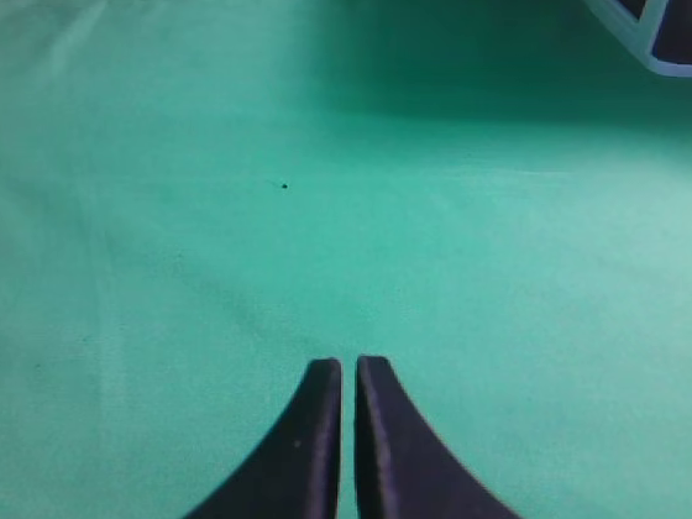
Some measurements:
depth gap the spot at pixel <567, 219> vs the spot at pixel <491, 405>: 98 millimetres
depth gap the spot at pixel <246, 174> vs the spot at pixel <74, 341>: 105 millimetres
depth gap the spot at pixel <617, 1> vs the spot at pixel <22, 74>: 94 millimetres
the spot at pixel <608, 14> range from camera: 590 millimetres
